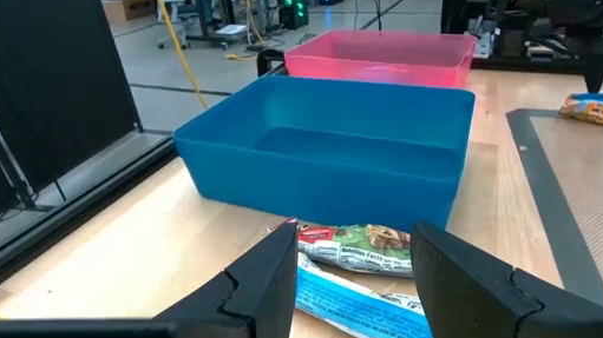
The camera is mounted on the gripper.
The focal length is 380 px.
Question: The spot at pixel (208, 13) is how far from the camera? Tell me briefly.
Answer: In this image, the depth of the spot at pixel (208, 13) is roughly 389.5 cm.

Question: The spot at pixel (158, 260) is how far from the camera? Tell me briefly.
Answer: In this image, the depth of the spot at pixel (158, 260) is roughly 31.4 cm.

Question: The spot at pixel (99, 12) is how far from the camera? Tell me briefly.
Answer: In this image, the depth of the spot at pixel (99, 12) is roughly 219.4 cm.

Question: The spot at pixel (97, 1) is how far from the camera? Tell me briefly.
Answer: In this image, the depth of the spot at pixel (97, 1) is roughly 217.0 cm.

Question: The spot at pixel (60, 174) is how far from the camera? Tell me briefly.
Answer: In this image, the depth of the spot at pixel (60, 174) is roughly 208.7 cm.

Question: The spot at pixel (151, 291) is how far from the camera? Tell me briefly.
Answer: In this image, the depth of the spot at pixel (151, 291) is roughly 28.7 cm.

